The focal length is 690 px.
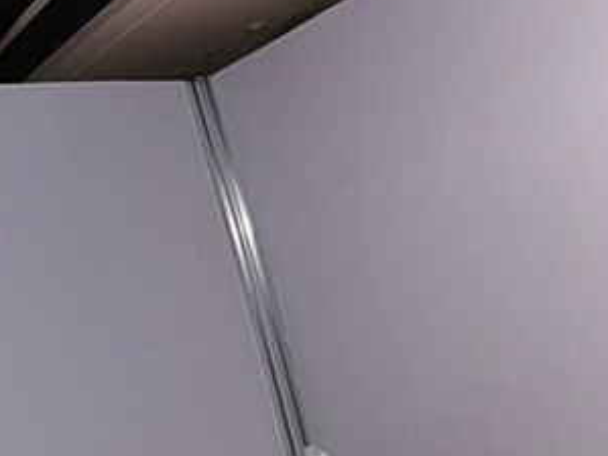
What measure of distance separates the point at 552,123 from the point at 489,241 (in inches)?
6.20

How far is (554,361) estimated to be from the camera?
2.508 ft

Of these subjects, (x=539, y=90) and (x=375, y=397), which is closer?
(x=539, y=90)

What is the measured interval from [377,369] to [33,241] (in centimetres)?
48.2

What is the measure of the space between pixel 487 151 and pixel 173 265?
17.53 inches

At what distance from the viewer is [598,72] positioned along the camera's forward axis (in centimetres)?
68.6

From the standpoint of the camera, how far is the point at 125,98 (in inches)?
37.09

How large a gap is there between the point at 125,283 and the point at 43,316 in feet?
0.427

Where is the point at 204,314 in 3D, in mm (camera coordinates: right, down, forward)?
(-140, 122, 966)

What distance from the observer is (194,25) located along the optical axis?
3528 mm

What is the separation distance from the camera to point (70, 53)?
3.390 metres

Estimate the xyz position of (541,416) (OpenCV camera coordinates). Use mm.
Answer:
(290, 219, 781)

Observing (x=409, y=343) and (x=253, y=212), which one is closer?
(x=409, y=343)

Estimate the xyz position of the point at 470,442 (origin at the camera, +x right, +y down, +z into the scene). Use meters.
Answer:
(0.220, 0.270, 0.848)

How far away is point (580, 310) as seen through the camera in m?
0.737

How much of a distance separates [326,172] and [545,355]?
37.5 cm

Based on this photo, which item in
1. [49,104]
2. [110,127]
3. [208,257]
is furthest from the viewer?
[208,257]

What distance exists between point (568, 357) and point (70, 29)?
3219mm

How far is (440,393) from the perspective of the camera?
870mm

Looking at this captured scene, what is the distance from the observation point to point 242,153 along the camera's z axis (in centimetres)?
102.9

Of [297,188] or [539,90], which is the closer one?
[539,90]

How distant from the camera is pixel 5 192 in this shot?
774mm

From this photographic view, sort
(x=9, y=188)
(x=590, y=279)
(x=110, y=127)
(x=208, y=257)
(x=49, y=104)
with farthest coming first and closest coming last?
(x=208, y=257)
(x=110, y=127)
(x=49, y=104)
(x=9, y=188)
(x=590, y=279)
